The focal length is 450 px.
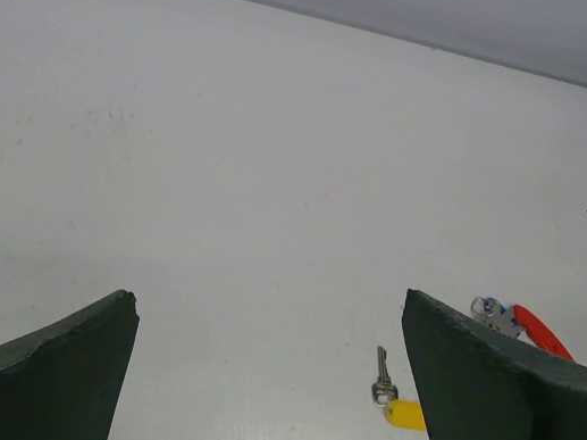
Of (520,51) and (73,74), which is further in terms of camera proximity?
(520,51)

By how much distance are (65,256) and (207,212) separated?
5.03 inches

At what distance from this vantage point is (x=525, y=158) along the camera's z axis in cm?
62.7

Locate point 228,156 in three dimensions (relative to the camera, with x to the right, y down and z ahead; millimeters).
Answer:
(-66, -64, 454)

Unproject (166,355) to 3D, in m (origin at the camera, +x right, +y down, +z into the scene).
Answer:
(-0.100, 0.106, 0.339)

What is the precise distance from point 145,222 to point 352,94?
0.314 metres

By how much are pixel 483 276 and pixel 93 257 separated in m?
0.398

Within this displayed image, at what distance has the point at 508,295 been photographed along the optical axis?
1.623 feet

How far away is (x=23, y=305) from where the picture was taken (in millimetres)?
320

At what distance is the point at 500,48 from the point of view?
2.407 ft

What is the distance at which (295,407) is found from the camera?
354mm

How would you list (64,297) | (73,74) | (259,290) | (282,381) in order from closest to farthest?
(64,297) < (282,381) < (259,290) < (73,74)

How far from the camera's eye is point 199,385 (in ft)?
1.103

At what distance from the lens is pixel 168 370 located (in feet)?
1.096

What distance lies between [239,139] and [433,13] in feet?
1.284

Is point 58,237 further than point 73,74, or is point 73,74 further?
point 73,74

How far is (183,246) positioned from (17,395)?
316 millimetres

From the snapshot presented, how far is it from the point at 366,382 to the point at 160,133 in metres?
0.304

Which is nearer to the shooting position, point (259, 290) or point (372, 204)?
point (259, 290)

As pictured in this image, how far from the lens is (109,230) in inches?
14.63

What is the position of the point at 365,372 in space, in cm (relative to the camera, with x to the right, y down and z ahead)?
(6.3, 13.5, 39.0)

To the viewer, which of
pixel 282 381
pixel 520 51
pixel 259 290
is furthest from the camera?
pixel 520 51

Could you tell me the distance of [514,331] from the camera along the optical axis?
465 millimetres
